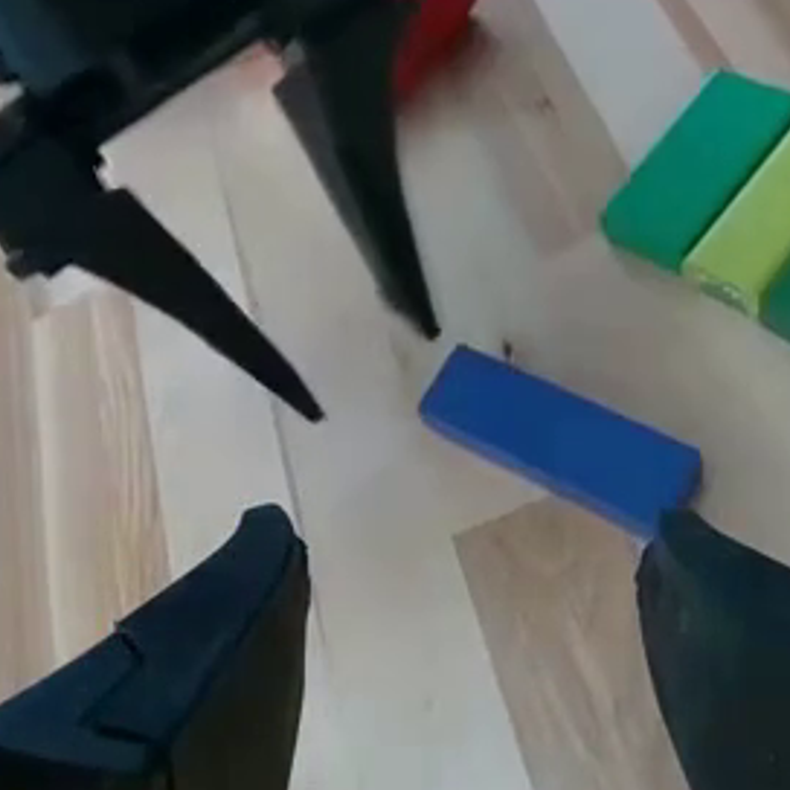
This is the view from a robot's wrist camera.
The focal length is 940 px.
Suppose the image is mirrored so that its left and right trade places. Is the green block located at <707, 155> then on the left or right side?
=> left
Turning the picture 90 degrees anticlockwise into portrait, which half would hold the green block located at <707, 155>, the top or bottom?
=> top
